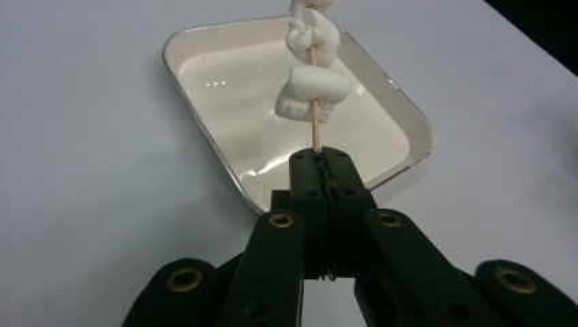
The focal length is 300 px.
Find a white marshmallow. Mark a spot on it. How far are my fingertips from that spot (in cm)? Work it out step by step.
Where the fingertips would meet: pixel (315, 180), depth ~ 11.2 cm
White marshmallow: pixel (311, 29), depth ~ 11.0 cm
Forward = object depth - fingertip depth = 11.0 - 11.2 = -0.2 cm
Right of the fingertips ~ -0.2 cm
Down from the fingertips ~ -5.7 cm
Distance = sqrt(forward**2 + right**2 + down**2) = sqrt((-0.2)**2 + (-0.2)**2 + (-5.7)**2) = 5.7 cm
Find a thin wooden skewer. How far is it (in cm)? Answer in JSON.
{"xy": [314, 105], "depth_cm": 12.5}
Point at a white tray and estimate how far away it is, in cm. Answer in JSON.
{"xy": [229, 60], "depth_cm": 21.0}
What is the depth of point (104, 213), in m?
0.137
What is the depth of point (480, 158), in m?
0.240
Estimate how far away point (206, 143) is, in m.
0.173
